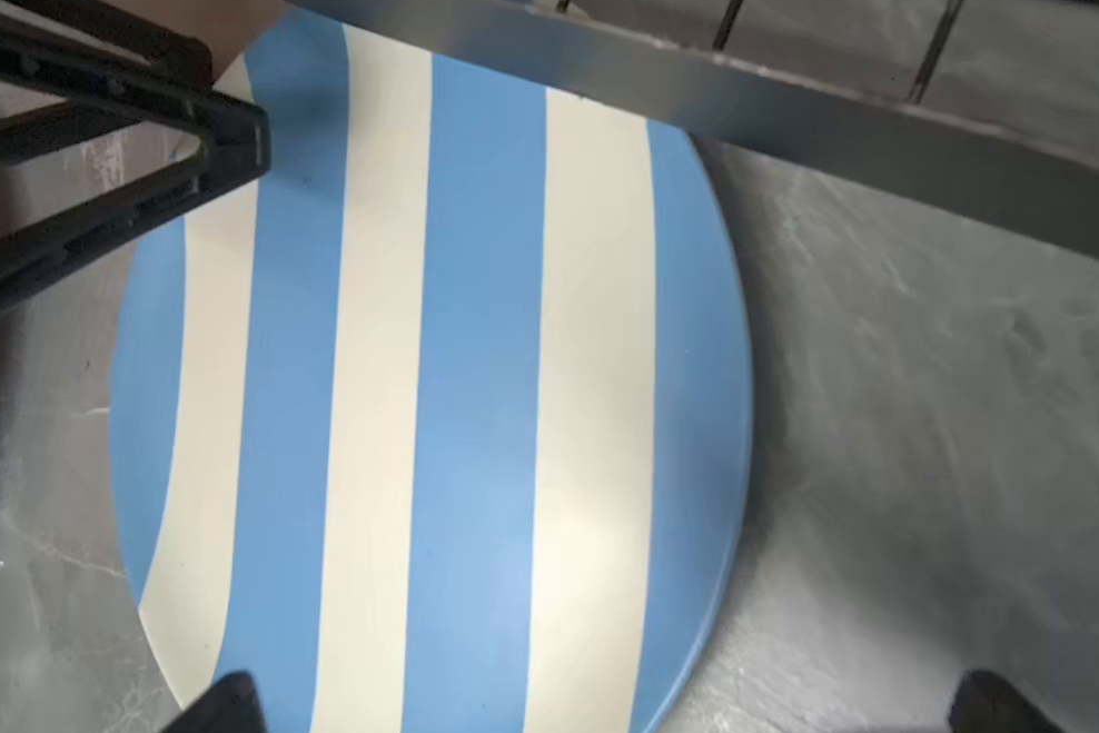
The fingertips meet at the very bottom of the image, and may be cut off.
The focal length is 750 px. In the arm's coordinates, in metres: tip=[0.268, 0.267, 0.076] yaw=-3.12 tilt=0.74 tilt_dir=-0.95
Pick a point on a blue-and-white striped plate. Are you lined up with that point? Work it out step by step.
Blue-and-white striped plate: pixel (435, 352)
Where the gripper would land if it went straight down: (760, 594)
Offset right in the image ≈ -0.084 m
Offset up in the image ≈ 0.047 m
Image right, in the arm's axes = (cos(yaw), sin(yaw)) = (cos(-3.12), sin(-3.12)) = (-1.000, -0.022)
Image up, in the arm's axes = (-sin(yaw), cos(yaw)) = (0.022, -1.000)
Move = offset right × image right + offset up × image up = -0.084 × (-1.000, -0.022) + 0.047 × (0.022, -1.000) = (0.085, -0.045) m
Goal = tip + move = (0.268, 0.267) + (0.085, -0.045) = (0.353, 0.222) m
Distance to move = √(0.085² + (-0.045)²) = 0.096 m
Lined up (within 0.02 m)? 0.096 ≥ 0.02, so no
